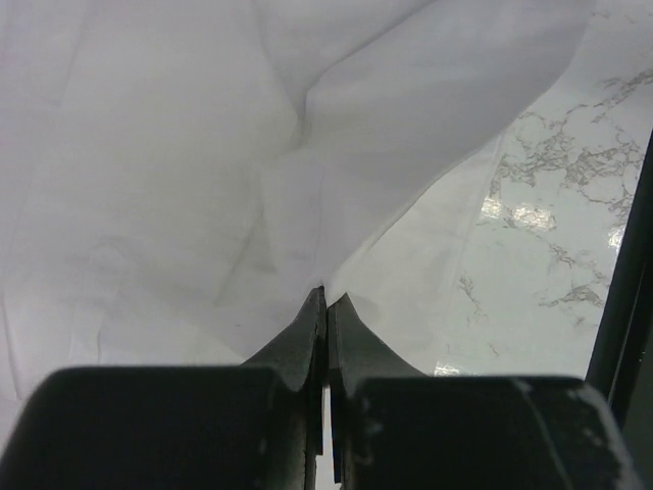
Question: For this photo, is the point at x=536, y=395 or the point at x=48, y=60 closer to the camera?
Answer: point at x=536, y=395

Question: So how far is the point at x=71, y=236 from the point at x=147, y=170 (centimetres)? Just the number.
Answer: 7.5

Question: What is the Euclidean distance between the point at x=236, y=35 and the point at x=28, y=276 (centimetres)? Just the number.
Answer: 23.4

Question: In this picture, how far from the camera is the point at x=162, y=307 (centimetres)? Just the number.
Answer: 29.4

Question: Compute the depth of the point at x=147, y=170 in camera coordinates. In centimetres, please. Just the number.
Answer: 29.2

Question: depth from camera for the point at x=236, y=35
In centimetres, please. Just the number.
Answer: 28.6

